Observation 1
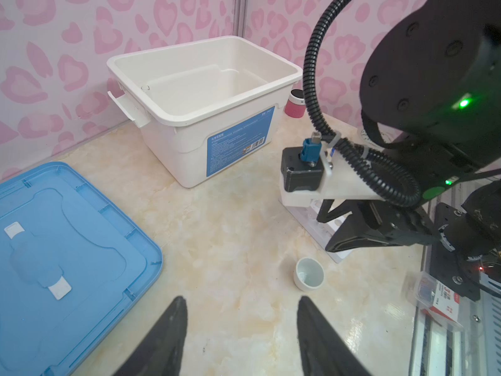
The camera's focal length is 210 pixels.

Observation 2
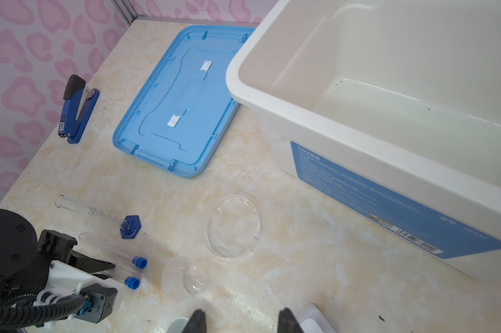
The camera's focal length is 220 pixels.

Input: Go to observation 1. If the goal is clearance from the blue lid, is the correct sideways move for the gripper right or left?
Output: right
